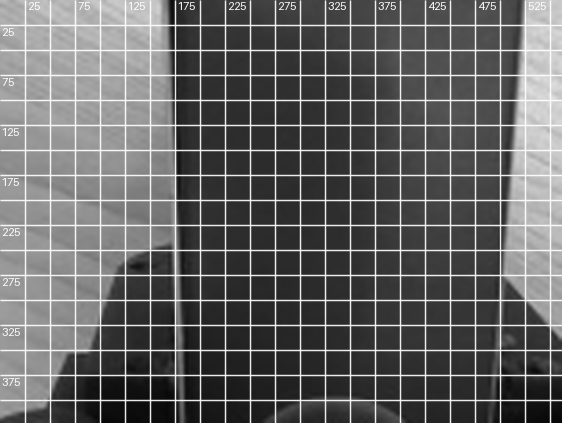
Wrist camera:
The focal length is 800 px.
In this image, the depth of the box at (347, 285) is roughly 7.0 cm.
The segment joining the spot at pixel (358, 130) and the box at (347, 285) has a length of 1.3 cm.
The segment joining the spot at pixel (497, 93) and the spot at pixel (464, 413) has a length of 2.9 cm.
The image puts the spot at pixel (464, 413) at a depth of 7.4 cm.
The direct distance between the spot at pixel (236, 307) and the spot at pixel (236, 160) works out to 1.3 cm.
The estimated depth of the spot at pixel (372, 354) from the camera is 7.2 cm.
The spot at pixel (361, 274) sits 7.0 cm from the camera.
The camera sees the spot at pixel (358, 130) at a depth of 6.8 cm.
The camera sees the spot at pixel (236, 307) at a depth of 7.0 cm.
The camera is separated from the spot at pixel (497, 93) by 6.8 cm.
